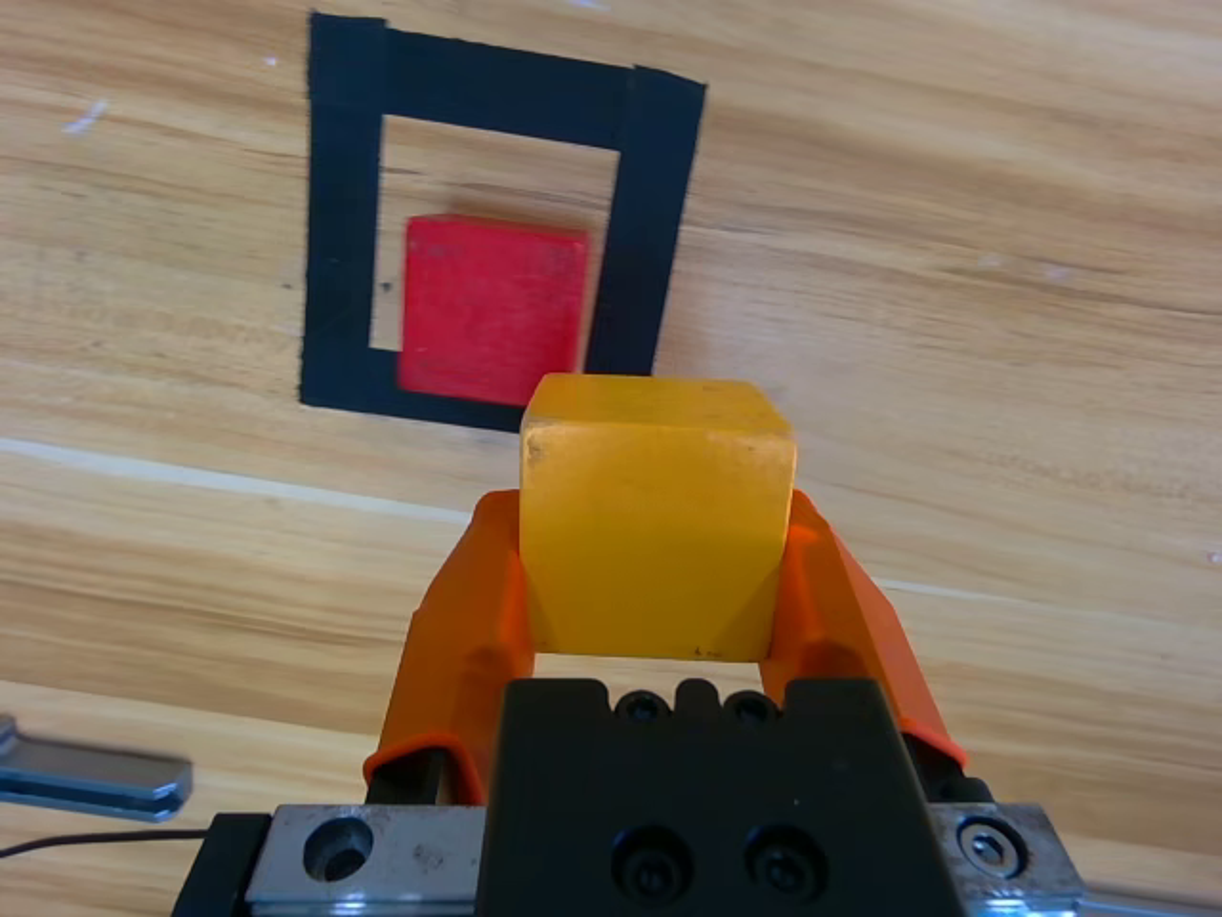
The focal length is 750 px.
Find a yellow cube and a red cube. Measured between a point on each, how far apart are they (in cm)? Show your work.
Yellow cube: at (655, 478), depth ≈ 11.8 cm
Red cube: at (493, 291), depth ≈ 18.6 cm
Gap in the image plane ≈ 5.9 cm
Depth gap = 18.6 - 11.8 = 6.8 cm
Straight-line distance = √(gap in the image plane² + depth gap²) = √(5.9² + 6.8²) = 9.0 cm
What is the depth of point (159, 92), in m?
0.194
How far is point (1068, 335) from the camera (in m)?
0.212
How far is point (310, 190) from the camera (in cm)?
20.2
